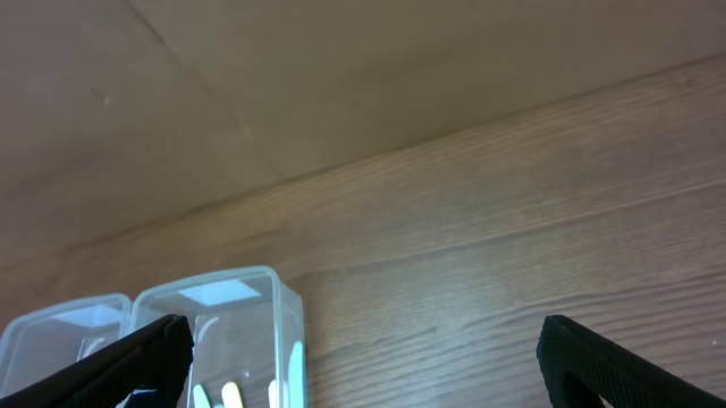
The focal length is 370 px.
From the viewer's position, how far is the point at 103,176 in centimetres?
49.4

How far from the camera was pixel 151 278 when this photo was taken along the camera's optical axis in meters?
0.565

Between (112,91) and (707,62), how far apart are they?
71.7 cm

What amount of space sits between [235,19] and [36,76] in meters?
0.204

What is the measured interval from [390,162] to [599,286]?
298 mm

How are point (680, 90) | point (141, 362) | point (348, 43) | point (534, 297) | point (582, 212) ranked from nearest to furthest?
point (141, 362)
point (348, 43)
point (534, 297)
point (582, 212)
point (680, 90)

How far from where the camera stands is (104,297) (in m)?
0.446

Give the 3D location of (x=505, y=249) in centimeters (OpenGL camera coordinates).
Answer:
(17.4, -5.7, -43.9)

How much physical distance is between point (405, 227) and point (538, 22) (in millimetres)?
278

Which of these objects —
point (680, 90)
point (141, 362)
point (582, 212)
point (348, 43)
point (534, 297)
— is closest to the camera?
point (141, 362)

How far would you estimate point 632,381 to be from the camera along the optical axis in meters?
0.063

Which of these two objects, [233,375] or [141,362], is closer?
[141,362]

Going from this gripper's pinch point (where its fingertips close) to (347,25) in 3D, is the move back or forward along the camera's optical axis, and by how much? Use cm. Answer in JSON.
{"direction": "forward", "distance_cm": 26.4}

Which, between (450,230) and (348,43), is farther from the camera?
(450,230)

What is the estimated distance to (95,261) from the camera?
0.613 m

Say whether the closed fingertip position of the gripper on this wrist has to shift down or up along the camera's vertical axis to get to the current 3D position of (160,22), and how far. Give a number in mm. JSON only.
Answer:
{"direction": "up", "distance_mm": 197}

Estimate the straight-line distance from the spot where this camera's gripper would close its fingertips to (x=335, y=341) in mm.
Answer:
377

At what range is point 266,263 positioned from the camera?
0.522 meters

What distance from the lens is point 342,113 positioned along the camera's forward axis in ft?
1.529

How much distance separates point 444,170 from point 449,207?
0.058 metres

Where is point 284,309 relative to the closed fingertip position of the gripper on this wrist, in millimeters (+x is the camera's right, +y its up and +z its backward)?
(-81, -81, -302)

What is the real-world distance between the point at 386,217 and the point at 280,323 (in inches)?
7.95

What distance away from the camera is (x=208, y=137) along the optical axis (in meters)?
0.465

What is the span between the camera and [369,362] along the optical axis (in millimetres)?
426

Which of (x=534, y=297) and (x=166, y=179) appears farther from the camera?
(x=166, y=179)

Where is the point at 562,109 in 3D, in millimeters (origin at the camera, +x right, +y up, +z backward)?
(278, 128, -502)

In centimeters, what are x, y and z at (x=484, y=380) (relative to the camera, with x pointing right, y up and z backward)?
(13.2, -18.8, -38.5)
